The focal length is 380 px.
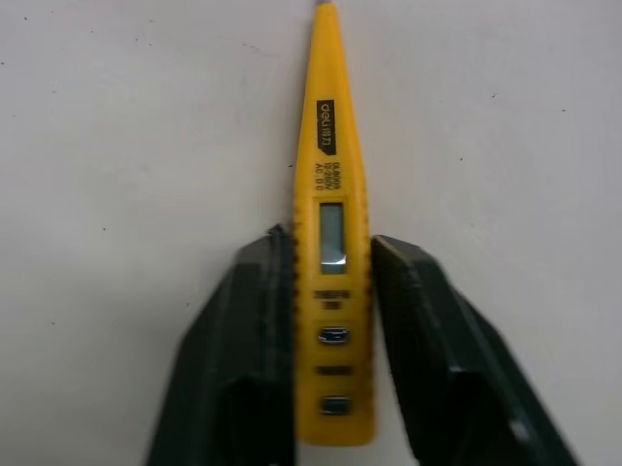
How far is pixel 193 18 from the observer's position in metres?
0.111

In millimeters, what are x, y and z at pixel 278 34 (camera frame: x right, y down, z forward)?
(-9, -56, 108)

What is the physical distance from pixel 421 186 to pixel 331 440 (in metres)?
0.066

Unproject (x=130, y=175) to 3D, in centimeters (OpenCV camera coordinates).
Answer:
(-5.1, -1.6, 10.7)

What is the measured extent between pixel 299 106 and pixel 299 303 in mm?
53

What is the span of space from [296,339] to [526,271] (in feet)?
0.212

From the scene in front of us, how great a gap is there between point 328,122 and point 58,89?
81mm

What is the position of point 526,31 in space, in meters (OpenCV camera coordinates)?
(0.062, -0.058, 0.109)

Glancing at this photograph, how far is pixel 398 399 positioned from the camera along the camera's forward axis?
0.253ft

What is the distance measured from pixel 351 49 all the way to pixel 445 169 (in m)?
0.042

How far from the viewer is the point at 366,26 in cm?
10.7

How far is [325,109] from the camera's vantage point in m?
0.098

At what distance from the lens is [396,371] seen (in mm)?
78

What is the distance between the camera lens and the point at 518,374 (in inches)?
2.39

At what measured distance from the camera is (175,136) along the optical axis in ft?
0.352

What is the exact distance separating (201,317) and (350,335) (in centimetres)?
3.5

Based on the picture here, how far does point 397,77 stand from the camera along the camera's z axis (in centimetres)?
10.5

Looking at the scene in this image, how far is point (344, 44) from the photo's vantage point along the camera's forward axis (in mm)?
106
